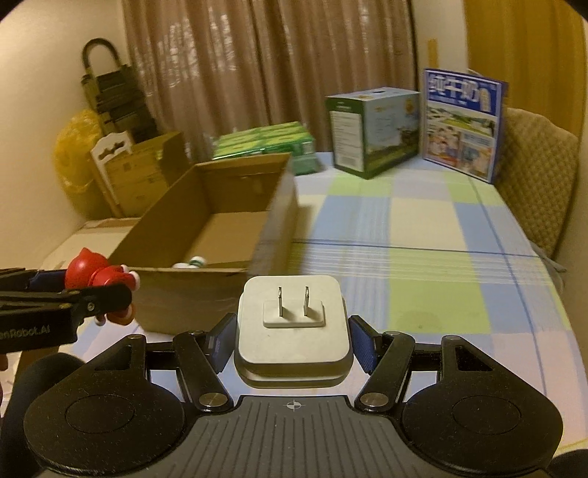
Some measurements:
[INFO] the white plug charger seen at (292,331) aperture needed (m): 0.050
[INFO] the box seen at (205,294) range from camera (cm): 28.2
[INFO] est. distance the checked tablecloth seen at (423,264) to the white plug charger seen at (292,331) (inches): 14.2
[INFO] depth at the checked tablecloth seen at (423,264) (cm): 41.0
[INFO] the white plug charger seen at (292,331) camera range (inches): 4.6
